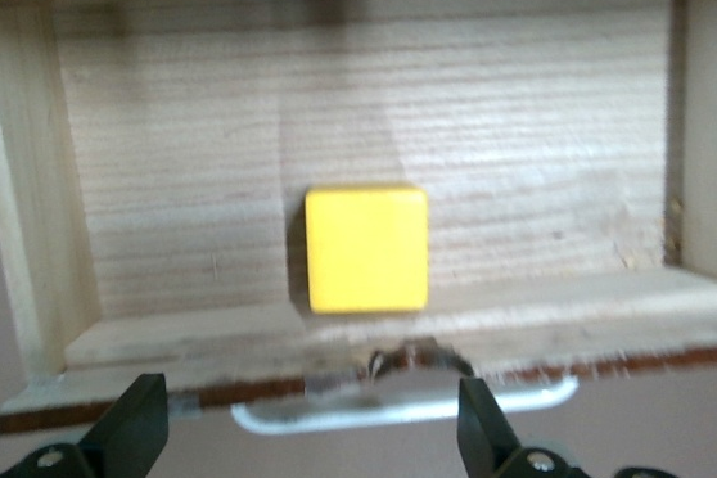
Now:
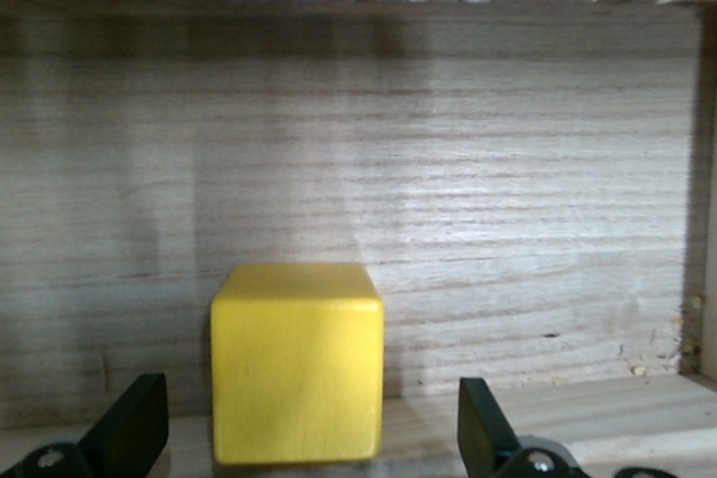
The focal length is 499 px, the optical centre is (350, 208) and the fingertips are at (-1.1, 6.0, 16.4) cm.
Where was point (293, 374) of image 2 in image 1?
[365, 244]
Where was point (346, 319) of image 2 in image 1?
[401, 204]
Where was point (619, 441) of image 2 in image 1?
[608, 302]
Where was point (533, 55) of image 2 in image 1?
[536, 13]
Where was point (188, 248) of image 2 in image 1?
[275, 173]
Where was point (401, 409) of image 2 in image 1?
[441, 293]
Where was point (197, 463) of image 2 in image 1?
[293, 323]
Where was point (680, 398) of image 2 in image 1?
[661, 280]
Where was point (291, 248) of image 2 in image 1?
[352, 171]
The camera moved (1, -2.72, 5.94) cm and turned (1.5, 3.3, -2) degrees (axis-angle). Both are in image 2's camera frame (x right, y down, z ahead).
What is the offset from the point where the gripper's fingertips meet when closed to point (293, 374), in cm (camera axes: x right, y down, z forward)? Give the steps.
Same point in image 1: (365, 244)
Lens distortion: small
Without the rotation = (365, 244) rotated by (-1.5, -3.3, 2) degrees = (335, 257)
Parallax in y = 257 - 374 = -117 px
Pixels from centre = 257 - 208 = 49 px
Depth = (focal length * move down - pixels from centre * move ahead) / parallax = (499 * (-2.72) - 49 * 5.94) / (-117) = (-1357.28 - 291.06) / (-117) = -1648.34 / (-117) = 14.1 cm
Right of the camera = (x - centre x) * depth / focal length = (293 - 350) * 14.1 / 499 = -1.6 cm
Down from the camera = (y - centre y) * depth / focal length = (374 - 208) * 14.1 / 499 = 4.7 cm
Offset = (right, down, depth) - fingertips = (-1.6, 4.7, 14.1) - (-1.1, 6.0, 16.4) = (-0.5, -1.3, -2.3) cm
Would closing now pinch that exact spot? maybe
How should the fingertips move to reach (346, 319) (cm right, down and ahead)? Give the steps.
Same point in image 1: (401, 204)
Lens distortion: small
Without the rotation = (401, 204) rotated by (-1.5, -3.3, 2) degrees = (372, 218)
Parallax in y = 218 - 319 = -101 px
Pixels from centre = 218 - 208 = 10 px
Depth = (focal length * move down - pixels from centre * move ahead) / parallax = (499 * (-2.72) - 10 * 5.94) / (-101) = (-1357.28 - 59.4) / (-101) = -1416.68 / (-101) = 14.0 cm
Right of the camera = (x - centre x) * depth / focal length = (346 - 350) * 14.0 / 499 = -0.1 cm
Down from the camera = (y - centre y) * depth / focal length = (319 - 208) * 14.0 / 499 = 3.1 cm
Offset = (right, down, depth) - fingertips = (-0.1, 3.1, 14.0) - (-1.1, 6.0, 16.4) = (1.0, -2.9, -2.4) cm
Would closing now pinch that exact spot? no
